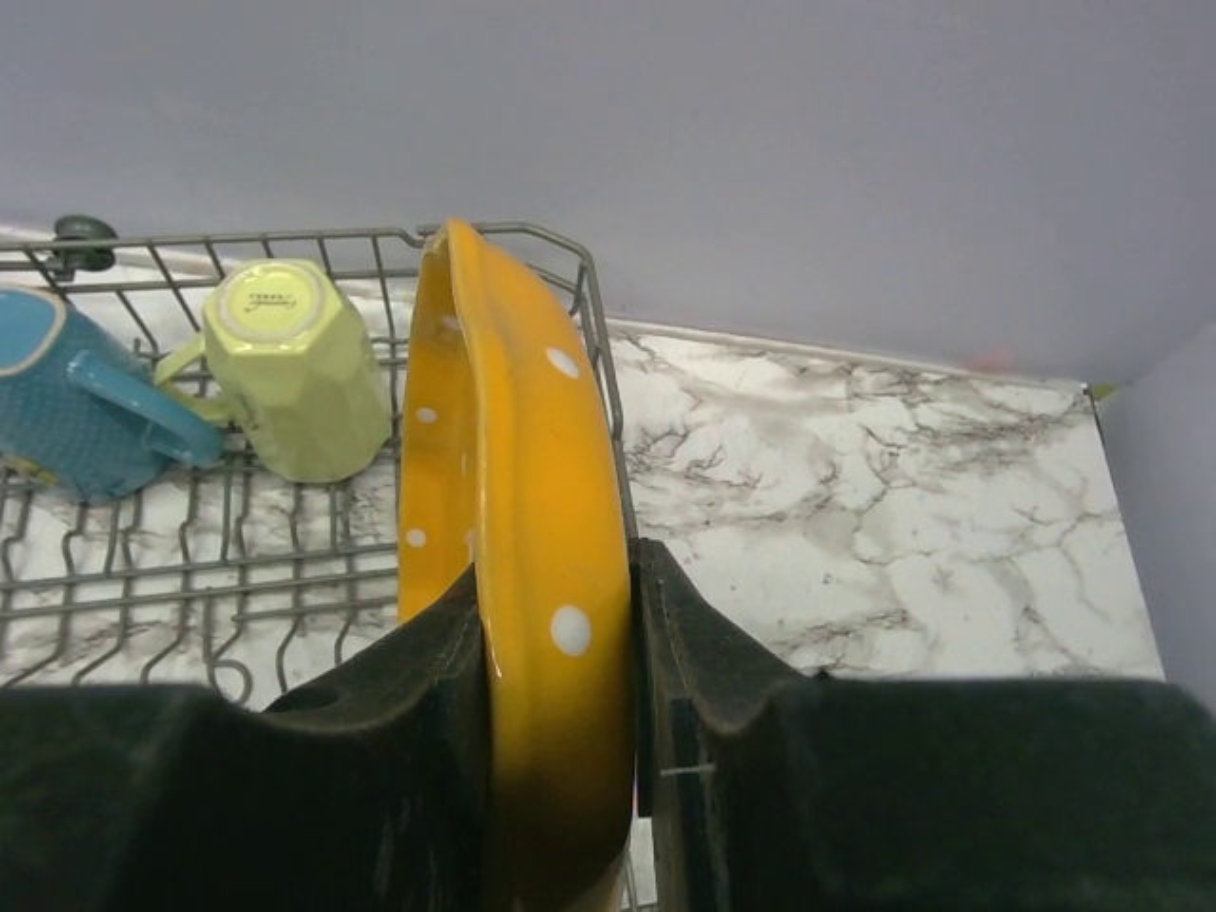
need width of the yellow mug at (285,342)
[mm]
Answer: 124 millimetres
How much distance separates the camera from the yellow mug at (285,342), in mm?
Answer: 341 millimetres
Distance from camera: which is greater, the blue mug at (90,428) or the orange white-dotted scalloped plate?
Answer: The blue mug
